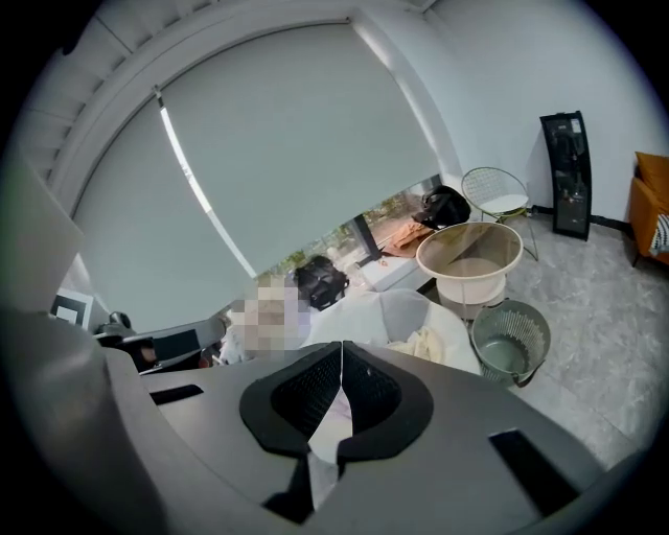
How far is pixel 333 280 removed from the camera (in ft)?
3.465

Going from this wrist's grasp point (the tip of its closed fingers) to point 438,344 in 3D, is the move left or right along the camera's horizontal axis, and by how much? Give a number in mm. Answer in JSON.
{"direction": "right", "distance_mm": 410}

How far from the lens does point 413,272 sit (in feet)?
3.591

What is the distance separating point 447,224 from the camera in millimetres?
1072

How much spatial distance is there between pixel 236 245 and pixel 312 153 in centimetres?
75.5

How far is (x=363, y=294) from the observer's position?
91.2cm

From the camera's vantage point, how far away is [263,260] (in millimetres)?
967

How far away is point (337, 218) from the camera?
1021 mm

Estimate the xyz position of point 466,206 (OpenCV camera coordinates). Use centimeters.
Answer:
(96.9, -48.8, 100.5)

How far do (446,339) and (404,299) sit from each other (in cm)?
27.8

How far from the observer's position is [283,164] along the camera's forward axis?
2.715 feet

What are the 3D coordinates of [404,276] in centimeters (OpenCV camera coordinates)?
(42.7, 5.9, 107.0)

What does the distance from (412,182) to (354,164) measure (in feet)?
1.599

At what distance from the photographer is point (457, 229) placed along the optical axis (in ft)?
3.190

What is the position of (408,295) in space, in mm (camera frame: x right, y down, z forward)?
(333, 140, 772)

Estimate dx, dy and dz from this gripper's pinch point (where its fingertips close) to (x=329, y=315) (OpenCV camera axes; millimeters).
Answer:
(-74, 221, 784)

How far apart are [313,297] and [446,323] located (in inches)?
31.34

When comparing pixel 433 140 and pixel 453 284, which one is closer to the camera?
pixel 453 284

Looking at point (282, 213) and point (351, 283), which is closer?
point (282, 213)

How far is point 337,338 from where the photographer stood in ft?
2.718

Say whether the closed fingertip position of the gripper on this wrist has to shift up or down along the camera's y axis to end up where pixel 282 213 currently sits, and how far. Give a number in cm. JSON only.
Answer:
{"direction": "up", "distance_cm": 39.4}

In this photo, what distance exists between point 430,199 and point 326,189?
2.638 feet

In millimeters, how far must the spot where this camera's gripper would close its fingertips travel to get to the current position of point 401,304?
732

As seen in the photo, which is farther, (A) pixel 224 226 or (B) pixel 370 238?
(B) pixel 370 238

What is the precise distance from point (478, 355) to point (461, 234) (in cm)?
85.0
